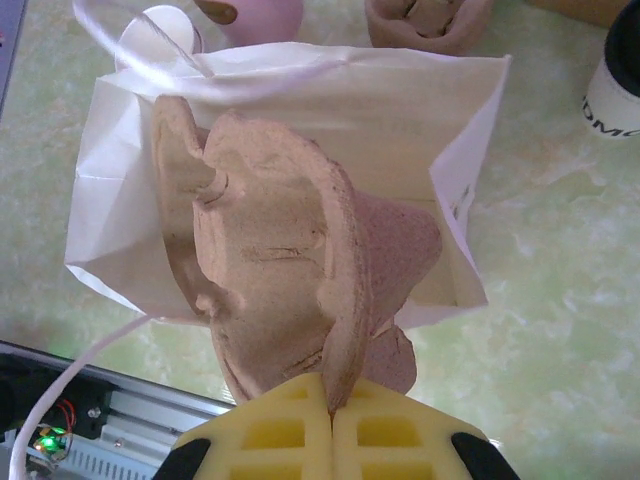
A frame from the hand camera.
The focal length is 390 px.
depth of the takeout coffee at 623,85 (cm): 28
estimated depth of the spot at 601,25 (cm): 38
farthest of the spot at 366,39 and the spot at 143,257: spot at 366,39
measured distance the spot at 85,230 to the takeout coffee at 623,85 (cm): 37
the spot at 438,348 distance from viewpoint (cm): 39
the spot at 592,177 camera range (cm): 37
